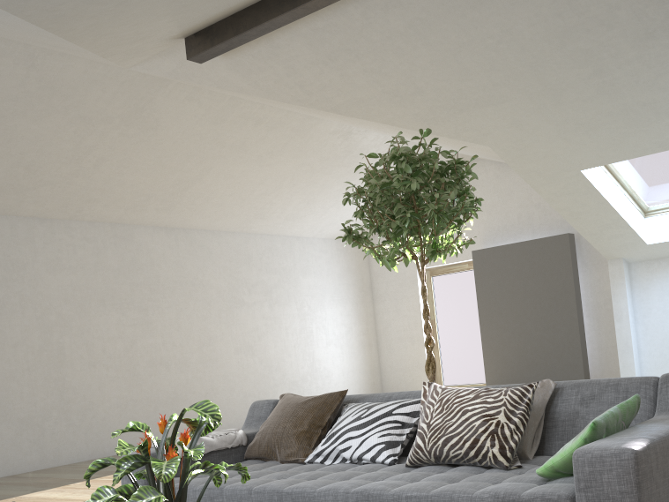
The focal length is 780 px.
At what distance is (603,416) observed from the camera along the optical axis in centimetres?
240

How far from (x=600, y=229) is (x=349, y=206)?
427cm

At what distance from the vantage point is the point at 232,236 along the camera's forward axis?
1132 cm

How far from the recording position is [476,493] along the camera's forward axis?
2.43 m

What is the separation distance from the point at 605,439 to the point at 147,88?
6582 millimetres

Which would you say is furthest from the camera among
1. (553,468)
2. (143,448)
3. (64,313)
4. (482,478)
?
(64,313)

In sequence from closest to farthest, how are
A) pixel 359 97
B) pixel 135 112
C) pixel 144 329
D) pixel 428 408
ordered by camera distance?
pixel 428 408 → pixel 359 97 → pixel 135 112 → pixel 144 329

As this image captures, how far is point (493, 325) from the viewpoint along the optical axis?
1140 centimetres

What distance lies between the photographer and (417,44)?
6.52m

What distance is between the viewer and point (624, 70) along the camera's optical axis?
6.30 m

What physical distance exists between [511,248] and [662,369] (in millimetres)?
2950

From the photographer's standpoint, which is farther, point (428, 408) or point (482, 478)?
point (428, 408)

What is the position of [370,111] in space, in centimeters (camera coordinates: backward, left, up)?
(-752, -35, 130)

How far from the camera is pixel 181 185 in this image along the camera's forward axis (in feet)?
32.0

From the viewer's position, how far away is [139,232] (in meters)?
10.2

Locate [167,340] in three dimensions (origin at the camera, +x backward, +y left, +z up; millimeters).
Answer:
(-10240, 2101, -1145)

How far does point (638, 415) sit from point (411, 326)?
1000cm

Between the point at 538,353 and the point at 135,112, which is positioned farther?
the point at 538,353

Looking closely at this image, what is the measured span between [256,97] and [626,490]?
6.28 m

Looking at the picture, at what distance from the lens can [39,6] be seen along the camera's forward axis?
4.46 m

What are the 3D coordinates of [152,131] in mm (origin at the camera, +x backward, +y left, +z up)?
(-8598, 1867, 1224)

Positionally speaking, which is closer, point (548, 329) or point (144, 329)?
point (144, 329)

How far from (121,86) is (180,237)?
3.15 metres
